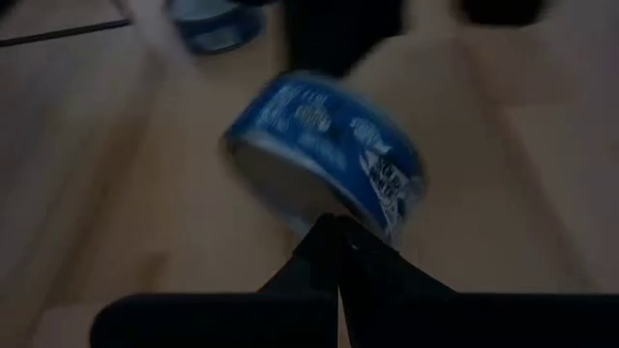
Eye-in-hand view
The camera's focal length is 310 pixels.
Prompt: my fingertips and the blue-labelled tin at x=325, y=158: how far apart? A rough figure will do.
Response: 27 millimeters

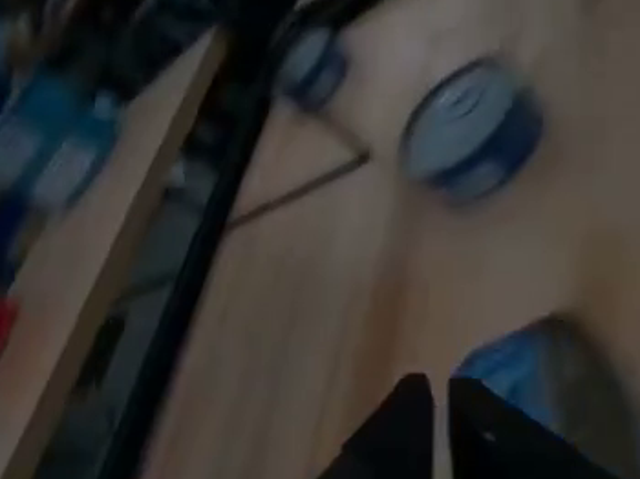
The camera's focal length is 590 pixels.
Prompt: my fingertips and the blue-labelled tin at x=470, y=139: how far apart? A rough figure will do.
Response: 253 millimeters

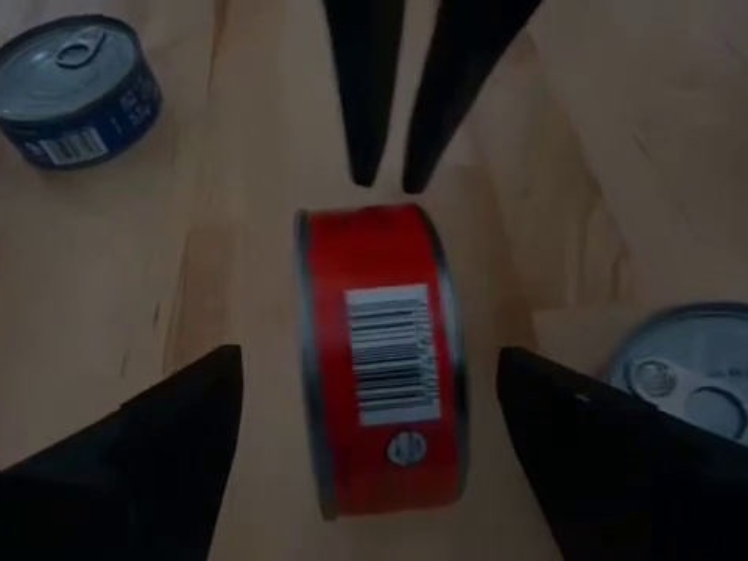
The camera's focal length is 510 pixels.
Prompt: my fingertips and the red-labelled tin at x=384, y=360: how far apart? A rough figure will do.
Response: 5 millimeters

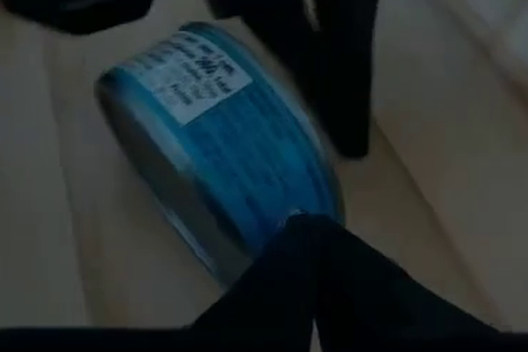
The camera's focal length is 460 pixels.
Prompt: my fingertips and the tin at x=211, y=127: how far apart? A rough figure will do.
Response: 34 millimeters

